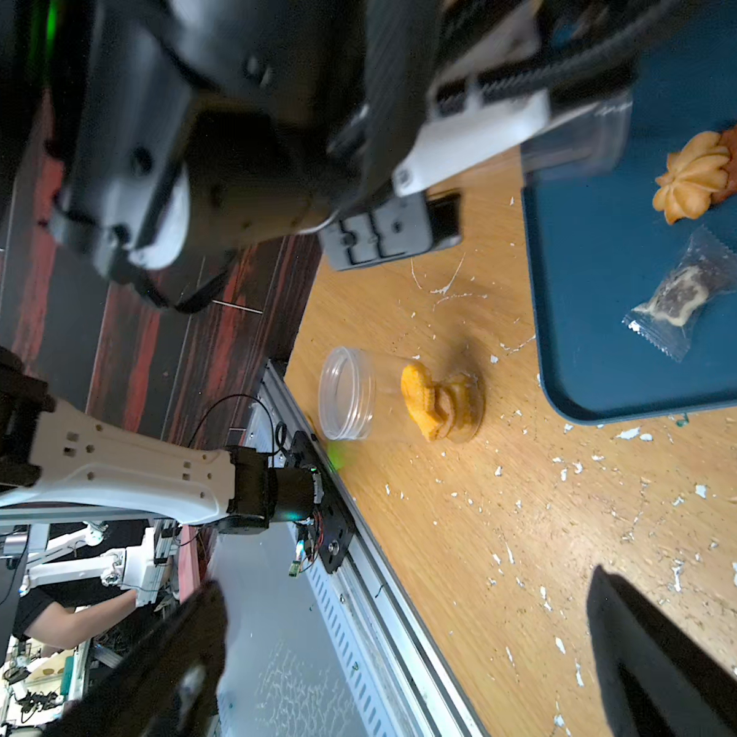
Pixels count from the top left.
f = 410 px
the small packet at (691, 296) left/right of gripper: right
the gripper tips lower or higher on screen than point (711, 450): lower
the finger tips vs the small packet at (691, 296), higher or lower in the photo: lower
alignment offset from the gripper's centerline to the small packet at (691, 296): 0.15 m to the right / 0.02 m up
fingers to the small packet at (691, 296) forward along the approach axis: 0.15 m
